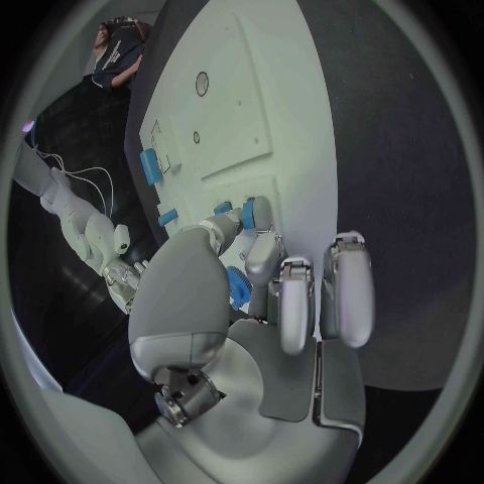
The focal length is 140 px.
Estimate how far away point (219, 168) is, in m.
0.141
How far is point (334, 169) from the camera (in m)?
0.085
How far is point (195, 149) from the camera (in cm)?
15.2
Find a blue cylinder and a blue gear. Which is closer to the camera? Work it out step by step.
Blue cylinder: at (170, 216), depth: about 23.7 cm
Blue gear: at (241, 287), depth: about 21.3 cm
Depths: 21.3 < 23.7
Closer to the camera: blue gear
